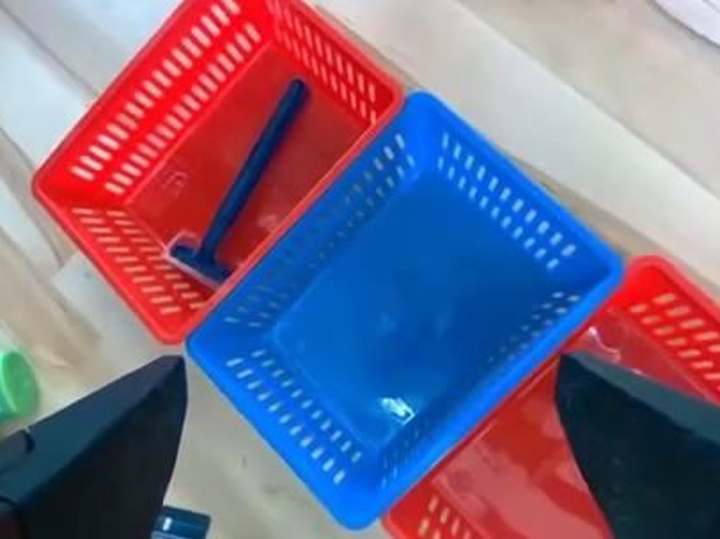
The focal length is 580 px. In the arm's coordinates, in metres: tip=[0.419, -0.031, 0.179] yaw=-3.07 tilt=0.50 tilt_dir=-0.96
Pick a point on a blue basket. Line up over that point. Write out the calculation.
Blue basket: pixel (307, 398)
Spot straight below the gripper: (454, 351)
Error right in the picture ≈ -0.072 m
Error up in the picture ≈ -0.024 m
Picture right, in the arm's axes = (cos(yaw), sin(yaw)) = (cos(-3.07), sin(-3.07)) = (-0.997, -0.072)
Picture up, in the arm's axes = (-sin(yaw), cos(yaw)) = (0.072, -0.997)
Move = error right × picture right + error up × picture up = -0.072 × (-0.997, -0.072) + (-0.024) × (0.072, -0.997) = (0.070, 0.029) m
Target = tip + move = (0.419, -0.031) + (0.070, 0.029) = (0.489, -0.002) m
Distance to move = √(0.070² + 0.029²) = 0.076 m
Lined up to begin with (within 0.02 m)? 0.076 ≥ 0.02, so no
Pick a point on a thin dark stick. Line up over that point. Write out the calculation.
Thin dark stick: pixel (242, 194)
Spot straight below the gripper: (454, 351)
Error right in the picture ≈ -0.105 m
Error up in the picture ≈ 0.080 m
Picture right, in the arm's axes = (cos(yaw), sin(yaw)) = (cos(-3.07), sin(-3.07)) = (-0.997, -0.072)
Picture up, in the arm's axes = (-sin(yaw), cos(yaw)) = (0.072, -0.997)
Move = error right × picture right + error up × picture up = -0.105 × (-0.997, -0.072) + 0.080 × (0.072, -0.997) = (0.110, -0.072) m
Target = tip + move = (0.419, -0.031) + (0.110, -0.072) = (0.529, -0.103) m
Distance to move = √(0.110² + (-0.072)²) = 0.131 m
Lined up to begin with (within 0.02 m)? 0.131 ≥ 0.02, so no
